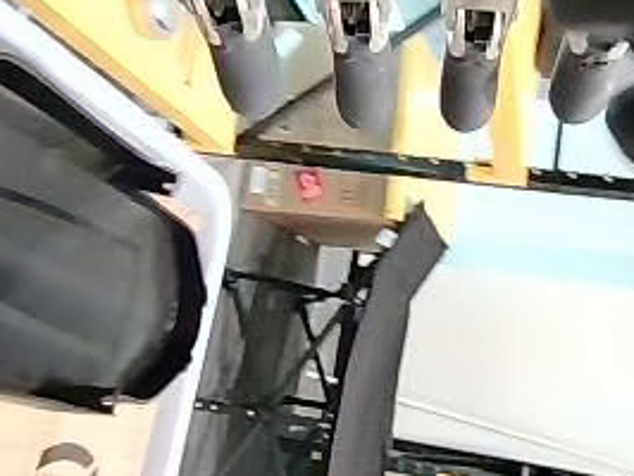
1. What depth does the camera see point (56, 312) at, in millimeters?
425 millimeters
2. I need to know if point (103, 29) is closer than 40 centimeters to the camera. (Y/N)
N
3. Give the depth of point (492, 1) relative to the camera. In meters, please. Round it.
0.13 meters
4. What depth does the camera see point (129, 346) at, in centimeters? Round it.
50 centimeters
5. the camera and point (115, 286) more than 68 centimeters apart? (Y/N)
N
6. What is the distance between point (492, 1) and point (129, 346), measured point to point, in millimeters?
417 millimeters
